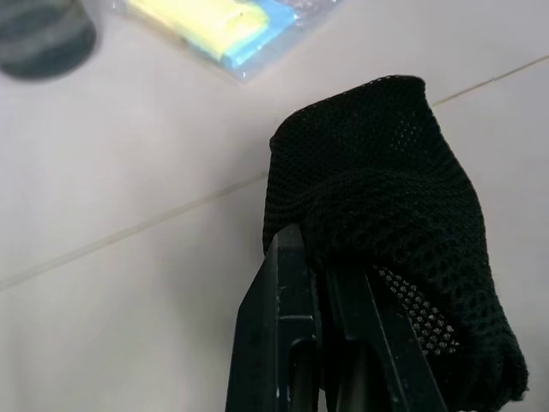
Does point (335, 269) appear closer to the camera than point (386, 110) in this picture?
Yep
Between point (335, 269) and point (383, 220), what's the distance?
0.016 meters
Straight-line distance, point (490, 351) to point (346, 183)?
0.050 meters
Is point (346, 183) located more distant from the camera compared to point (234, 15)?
Nope
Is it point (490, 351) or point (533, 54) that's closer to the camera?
Point (490, 351)
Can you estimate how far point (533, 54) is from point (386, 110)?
0.176 meters
